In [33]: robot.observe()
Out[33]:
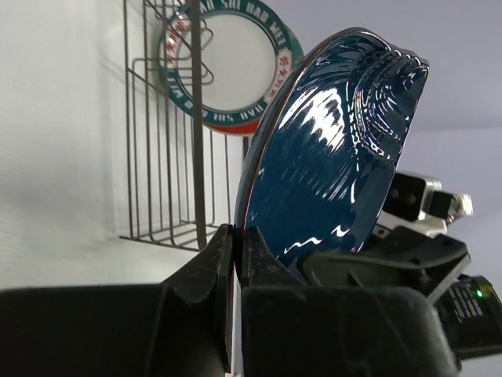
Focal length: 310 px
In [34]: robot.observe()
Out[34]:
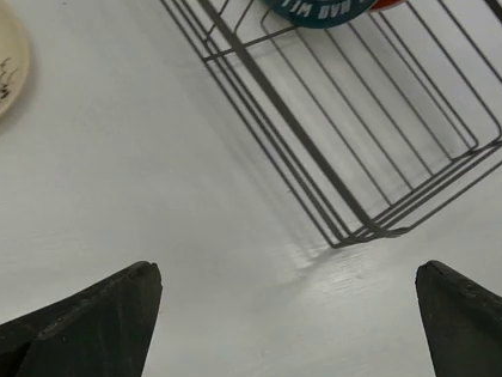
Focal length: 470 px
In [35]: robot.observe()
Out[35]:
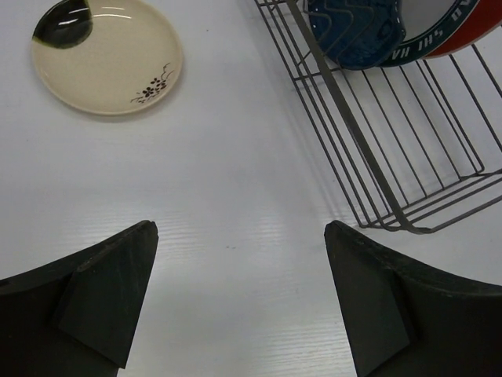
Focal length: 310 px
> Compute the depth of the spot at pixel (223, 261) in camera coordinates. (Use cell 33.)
I'd say 3.9 inches.
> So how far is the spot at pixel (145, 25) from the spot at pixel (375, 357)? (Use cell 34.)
Looks like 13.5 inches.
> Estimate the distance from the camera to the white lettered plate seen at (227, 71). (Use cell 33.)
That's 17.9 inches.
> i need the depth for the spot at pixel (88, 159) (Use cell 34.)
I'd say 14.5 inches.
